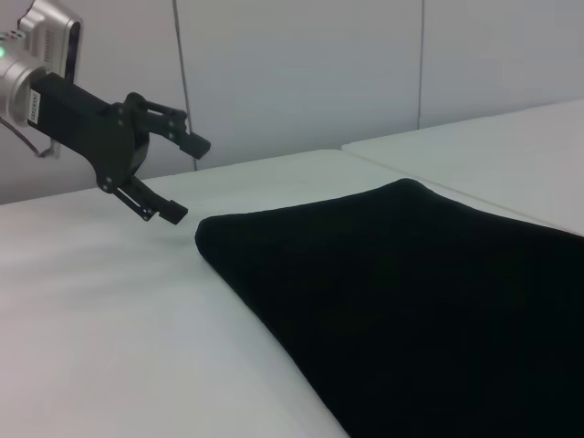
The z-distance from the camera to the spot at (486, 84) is 98.4 cm.
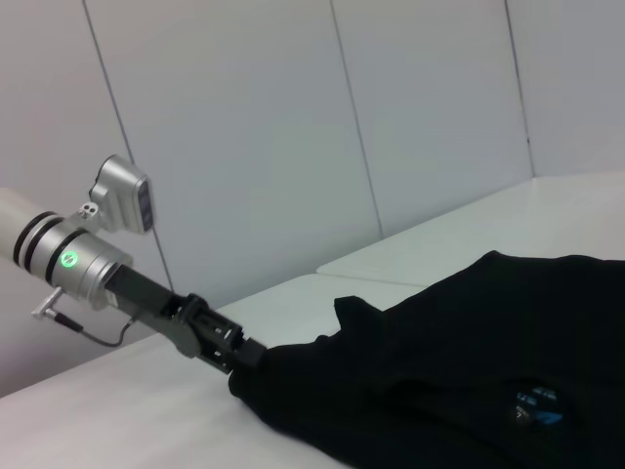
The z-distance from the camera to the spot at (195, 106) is 90.0 cm.
